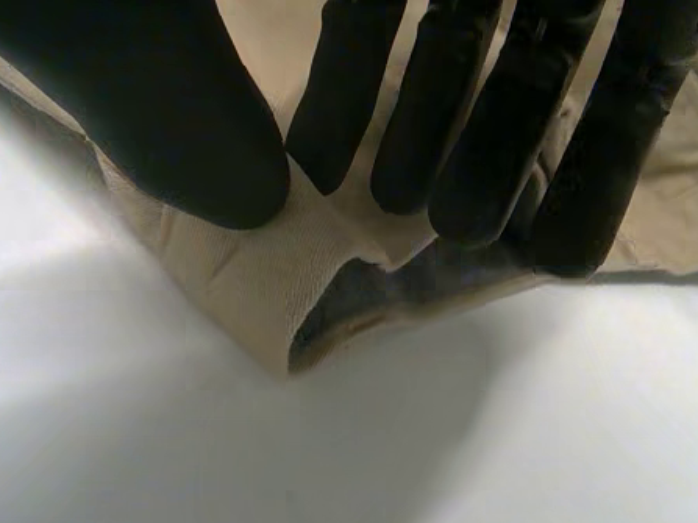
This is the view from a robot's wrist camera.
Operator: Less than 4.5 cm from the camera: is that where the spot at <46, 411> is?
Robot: no
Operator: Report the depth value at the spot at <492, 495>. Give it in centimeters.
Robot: 12.9 cm
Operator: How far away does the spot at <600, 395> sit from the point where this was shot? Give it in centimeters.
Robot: 16.9 cm
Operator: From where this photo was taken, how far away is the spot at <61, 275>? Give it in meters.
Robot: 0.128 m
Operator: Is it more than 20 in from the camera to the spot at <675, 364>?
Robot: no
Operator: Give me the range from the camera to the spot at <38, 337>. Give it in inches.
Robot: 4.6 in
